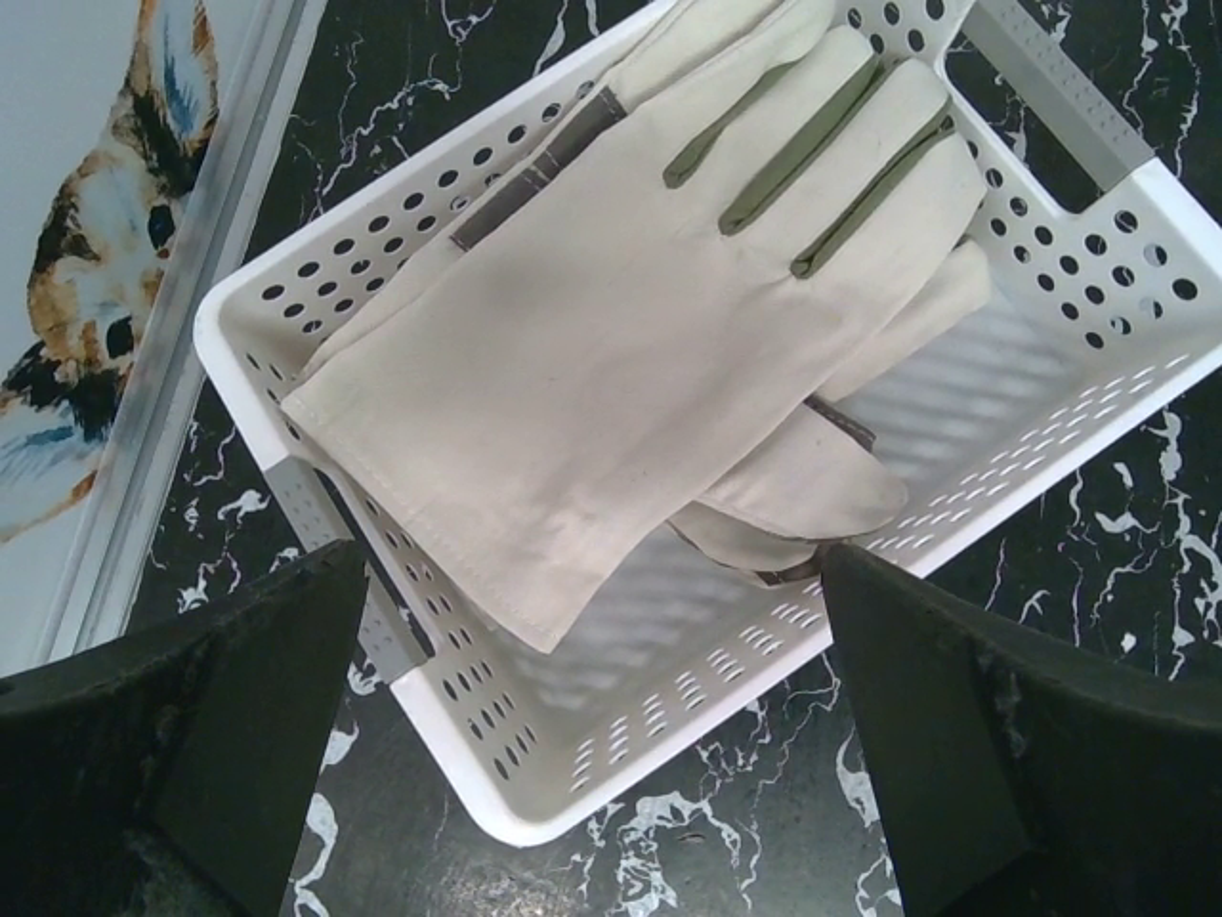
Could you estimate the x, y, z coordinates of the glove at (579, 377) relative to the camera? I'd like them in mm, and the axes are x right, y down, z forward.
Answer:
(-6, -32, 274)
